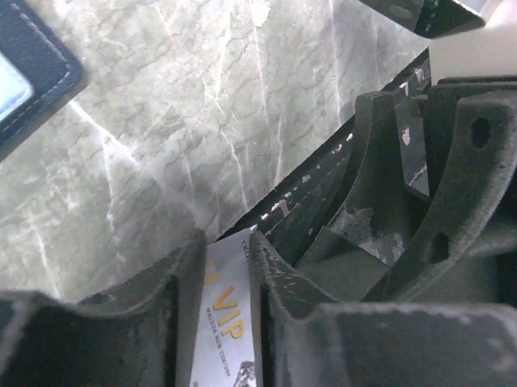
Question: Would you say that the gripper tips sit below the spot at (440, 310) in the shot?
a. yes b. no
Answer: b

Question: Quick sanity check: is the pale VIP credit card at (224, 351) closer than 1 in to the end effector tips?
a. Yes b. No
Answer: b

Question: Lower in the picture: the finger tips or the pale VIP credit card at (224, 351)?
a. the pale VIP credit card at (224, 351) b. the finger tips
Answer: a

